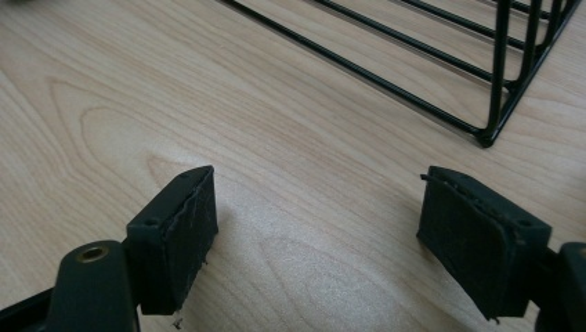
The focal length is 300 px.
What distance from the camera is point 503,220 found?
6.1 cm

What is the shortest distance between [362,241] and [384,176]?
27mm

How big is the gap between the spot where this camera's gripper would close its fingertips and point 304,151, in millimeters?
14

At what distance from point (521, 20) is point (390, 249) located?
150 millimetres

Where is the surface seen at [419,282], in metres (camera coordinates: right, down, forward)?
(0.040, 0.037, 0.094)

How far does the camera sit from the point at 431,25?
0.517ft

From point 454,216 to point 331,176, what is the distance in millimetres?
48

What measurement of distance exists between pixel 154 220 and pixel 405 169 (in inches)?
3.53

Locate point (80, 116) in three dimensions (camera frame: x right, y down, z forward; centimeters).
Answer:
(-9.2, -2.1, 13.0)

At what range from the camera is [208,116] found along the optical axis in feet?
0.422

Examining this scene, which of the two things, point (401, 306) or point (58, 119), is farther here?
point (58, 119)

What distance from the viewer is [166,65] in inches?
5.70

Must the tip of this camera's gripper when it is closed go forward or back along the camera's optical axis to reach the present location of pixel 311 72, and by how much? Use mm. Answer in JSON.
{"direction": "forward", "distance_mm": 28}

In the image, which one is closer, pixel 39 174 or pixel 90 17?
pixel 39 174

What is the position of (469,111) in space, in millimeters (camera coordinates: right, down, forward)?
(76, -23, 128)

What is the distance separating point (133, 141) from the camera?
123 millimetres

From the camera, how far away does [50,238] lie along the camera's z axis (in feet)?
0.337

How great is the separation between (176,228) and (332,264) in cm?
5.4

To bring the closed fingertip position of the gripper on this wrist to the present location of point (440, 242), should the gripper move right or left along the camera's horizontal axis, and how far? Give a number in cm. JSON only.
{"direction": "right", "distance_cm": 3.1}

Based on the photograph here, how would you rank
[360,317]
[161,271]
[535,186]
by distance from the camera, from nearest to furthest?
[161,271] < [360,317] < [535,186]

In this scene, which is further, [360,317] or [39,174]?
[39,174]

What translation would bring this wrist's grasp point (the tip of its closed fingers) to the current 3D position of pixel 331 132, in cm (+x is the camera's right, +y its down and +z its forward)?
(0.7, -2.0, 1.1)

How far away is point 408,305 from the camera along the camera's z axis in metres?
0.091

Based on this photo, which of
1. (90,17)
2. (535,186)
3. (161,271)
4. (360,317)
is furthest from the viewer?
(90,17)

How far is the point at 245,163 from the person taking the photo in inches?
4.59

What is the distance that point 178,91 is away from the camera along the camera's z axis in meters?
0.136

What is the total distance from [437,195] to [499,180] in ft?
0.164
